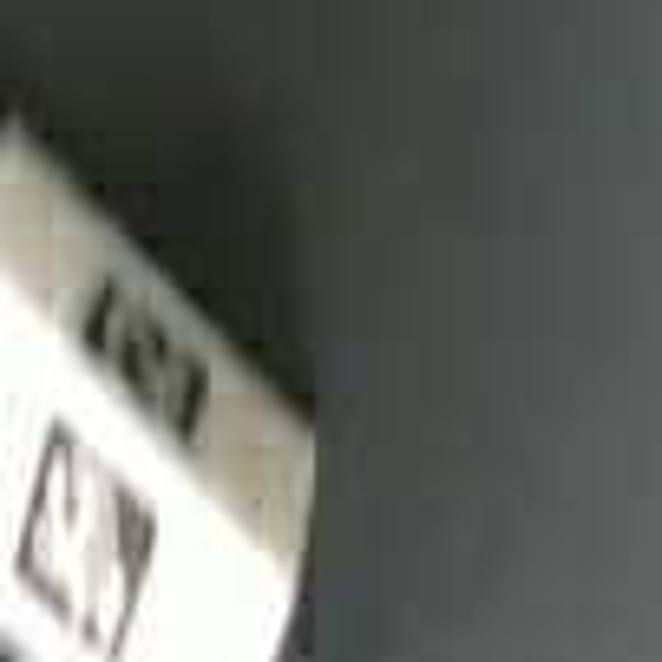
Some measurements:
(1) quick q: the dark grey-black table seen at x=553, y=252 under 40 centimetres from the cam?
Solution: Yes
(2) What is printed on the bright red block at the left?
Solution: The block is white, not red; it bears dark-and-light square markings.
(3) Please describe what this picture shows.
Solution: A blurry close-up shows part of a white, block-like object with dark-and-light square markings at the left, against a plain dark grey surface.
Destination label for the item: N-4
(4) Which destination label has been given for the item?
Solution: The destination label given for the item is N-4.
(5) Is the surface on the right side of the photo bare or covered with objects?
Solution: Bare.
